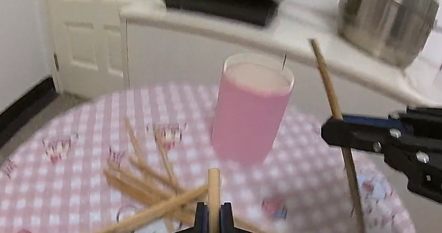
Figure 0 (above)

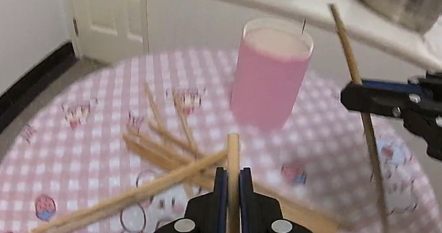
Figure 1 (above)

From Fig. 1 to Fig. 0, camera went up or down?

up

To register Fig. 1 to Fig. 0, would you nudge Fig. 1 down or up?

down

